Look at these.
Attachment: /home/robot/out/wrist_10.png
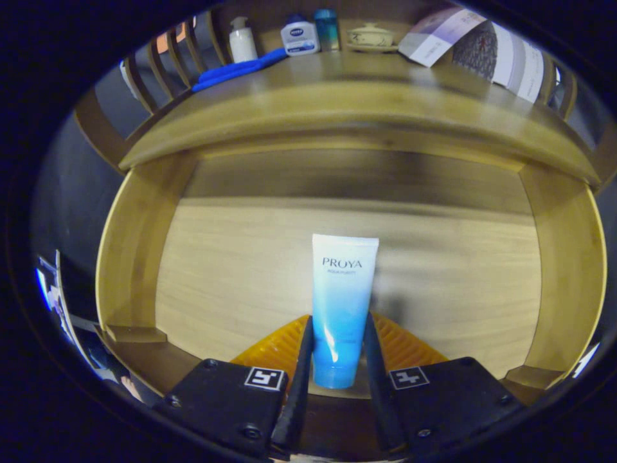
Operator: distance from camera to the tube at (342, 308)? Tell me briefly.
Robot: 117 millimetres, roughly.
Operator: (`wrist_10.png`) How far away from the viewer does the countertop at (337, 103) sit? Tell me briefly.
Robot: The countertop at (337, 103) sits about 102 millimetres away.
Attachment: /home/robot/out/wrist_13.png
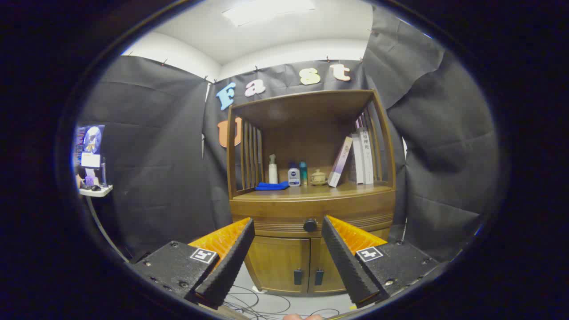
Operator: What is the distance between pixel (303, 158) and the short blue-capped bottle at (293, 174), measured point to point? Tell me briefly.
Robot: 114 millimetres or so.
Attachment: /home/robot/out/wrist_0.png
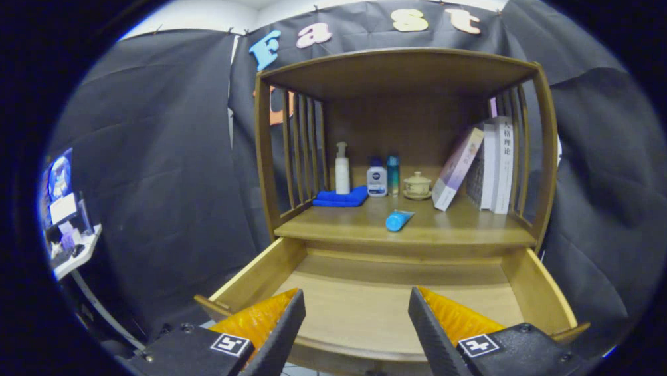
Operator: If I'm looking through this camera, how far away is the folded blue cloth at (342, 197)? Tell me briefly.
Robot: The depth is 588 millimetres.
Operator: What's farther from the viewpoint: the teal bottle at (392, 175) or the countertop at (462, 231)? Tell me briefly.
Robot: The teal bottle lies farther out.
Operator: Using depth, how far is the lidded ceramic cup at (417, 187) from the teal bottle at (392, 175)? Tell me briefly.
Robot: I get 95 millimetres.
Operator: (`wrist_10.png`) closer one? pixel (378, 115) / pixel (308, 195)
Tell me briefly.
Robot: Looks like pixel (378, 115).
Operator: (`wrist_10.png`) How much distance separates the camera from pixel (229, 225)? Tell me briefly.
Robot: Estimated at 220 millimetres.
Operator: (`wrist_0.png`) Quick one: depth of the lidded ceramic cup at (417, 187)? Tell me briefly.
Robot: I'd estimate 560 millimetres.
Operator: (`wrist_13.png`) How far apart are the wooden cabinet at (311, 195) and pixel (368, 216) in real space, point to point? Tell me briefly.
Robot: Somewhere around 202 millimetres.
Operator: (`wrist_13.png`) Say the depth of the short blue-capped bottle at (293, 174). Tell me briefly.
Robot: About 723 millimetres.
